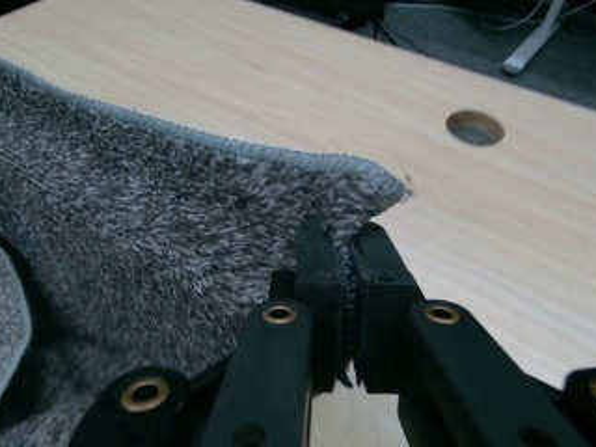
> If I'm looking through this camera, how far away is pixel (0, 30)? Report lengths in centimetres. Roughly is fine. Return JSON.
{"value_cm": 47}
> If I'm looking through this camera, how far away is pixel (520, 287)? Report lengths in centimetres. Roughly is fine. Return JSON.
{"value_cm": 26}
> If I'm looking through this camera, how far away is pixel (10, 125)? Report lengths in centimetres. Roughly is fine. Return JSON.
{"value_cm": 20}
> If I'm looking through this camera, how far away is pixel (583, 241)? Report lengths in centimetres. Roughly is fine. Return JSON.
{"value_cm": 28}
